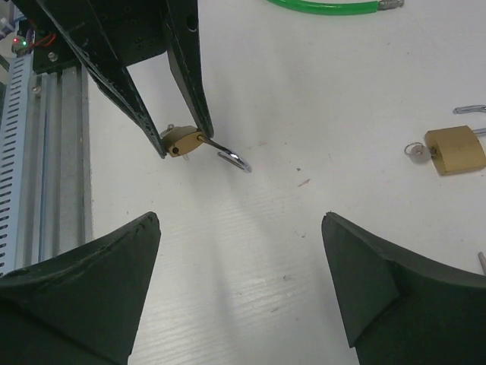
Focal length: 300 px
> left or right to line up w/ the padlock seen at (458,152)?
Right.
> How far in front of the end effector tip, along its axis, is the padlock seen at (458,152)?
~0.124 meters.
